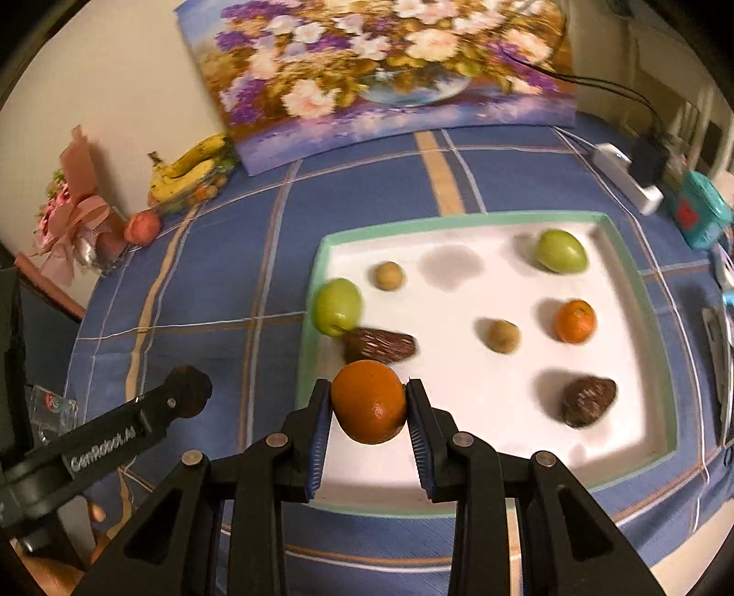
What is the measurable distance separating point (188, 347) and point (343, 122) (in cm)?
38.4

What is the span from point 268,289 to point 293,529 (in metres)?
0.234

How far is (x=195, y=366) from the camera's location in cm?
26.8

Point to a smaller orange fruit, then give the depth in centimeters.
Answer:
(575, 321), 16.1 centimeters

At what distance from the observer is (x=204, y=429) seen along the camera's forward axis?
230 millimetres

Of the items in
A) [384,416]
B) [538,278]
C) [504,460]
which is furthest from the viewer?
[538,278]

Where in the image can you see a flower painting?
(380, 68)

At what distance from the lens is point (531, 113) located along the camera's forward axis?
0.302 meters

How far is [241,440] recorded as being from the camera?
8.51 inches

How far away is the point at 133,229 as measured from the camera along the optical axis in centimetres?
41.3

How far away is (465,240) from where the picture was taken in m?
0.246

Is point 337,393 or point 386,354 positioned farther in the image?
point 386,354

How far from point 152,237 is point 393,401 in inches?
23.24

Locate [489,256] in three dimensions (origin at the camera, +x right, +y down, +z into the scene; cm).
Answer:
(11.3, -5.3, 23.4)

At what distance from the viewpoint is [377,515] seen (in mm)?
140

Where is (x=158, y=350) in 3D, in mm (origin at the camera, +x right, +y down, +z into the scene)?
(-273, 47, 297)

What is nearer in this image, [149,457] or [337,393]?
[337,393]

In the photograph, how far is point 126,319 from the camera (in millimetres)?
355

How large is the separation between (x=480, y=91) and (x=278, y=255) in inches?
14.95
